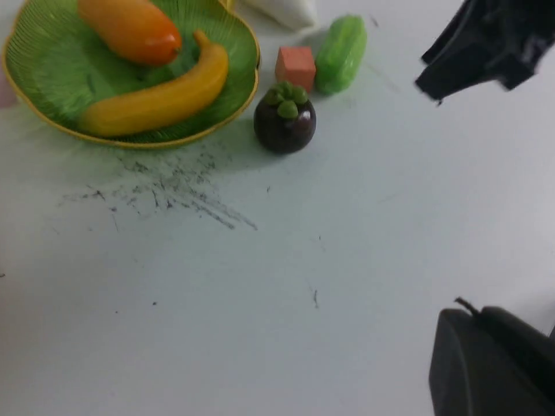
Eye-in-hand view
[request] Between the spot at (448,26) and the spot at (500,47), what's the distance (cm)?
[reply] It comes to 7 cm.
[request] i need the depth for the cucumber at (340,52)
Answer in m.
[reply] It's about 0.54 m away.
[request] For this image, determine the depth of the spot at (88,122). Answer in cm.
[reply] The camera is 45 cm from the spot at (88,122).
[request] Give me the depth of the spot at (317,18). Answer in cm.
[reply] Maybe 61 cm.
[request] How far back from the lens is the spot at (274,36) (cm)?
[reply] 60 cm or so.
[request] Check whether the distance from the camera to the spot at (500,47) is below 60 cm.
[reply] yes
